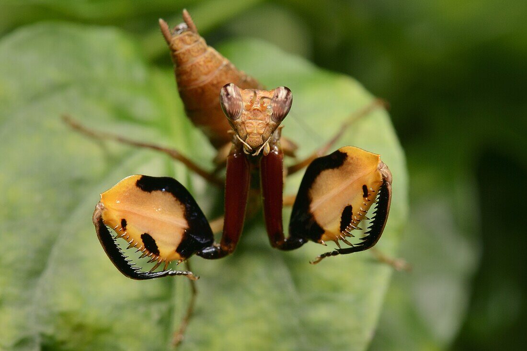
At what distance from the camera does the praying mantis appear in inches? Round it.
By my estimate, the praying mantis is 2 in from the camera.
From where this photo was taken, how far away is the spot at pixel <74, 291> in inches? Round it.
The spot at pixel <74, 291> lies at roughly 2 in from the camera.
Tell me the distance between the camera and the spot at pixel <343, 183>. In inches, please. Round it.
The camera depth at the spot at pixel <343, 183> is 2 in.
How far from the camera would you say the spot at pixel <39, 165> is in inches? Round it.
The spot at pixel <39, 165> has a depth from the camera of 2 in.
